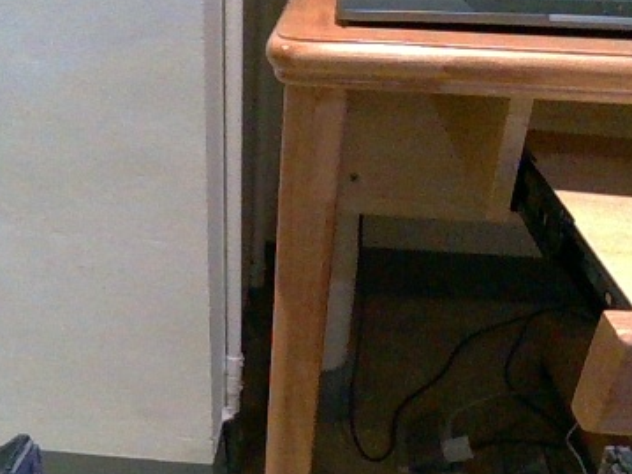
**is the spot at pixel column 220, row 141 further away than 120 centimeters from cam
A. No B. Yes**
A. No

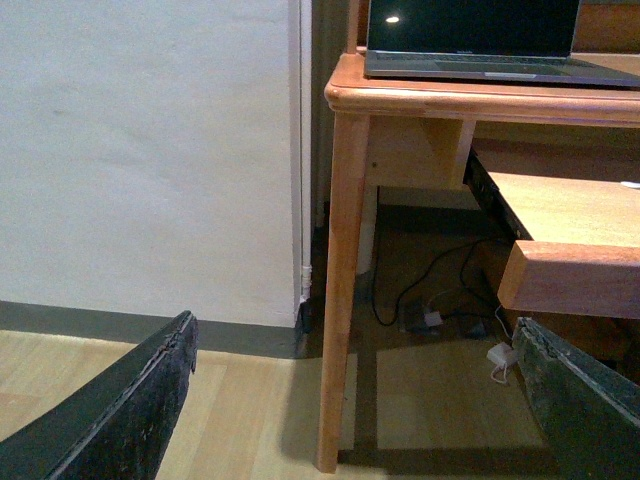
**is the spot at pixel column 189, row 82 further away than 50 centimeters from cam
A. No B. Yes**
B. Yes

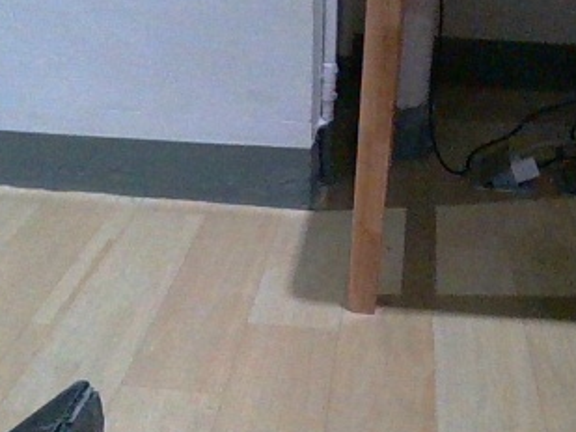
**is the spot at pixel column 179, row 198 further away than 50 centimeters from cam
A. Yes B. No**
A. Yes

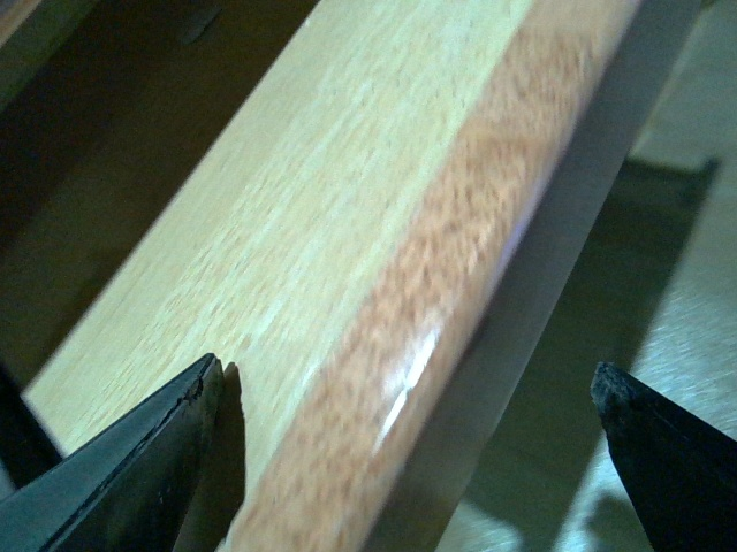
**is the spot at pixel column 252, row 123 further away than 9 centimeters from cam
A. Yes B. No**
A. Yes

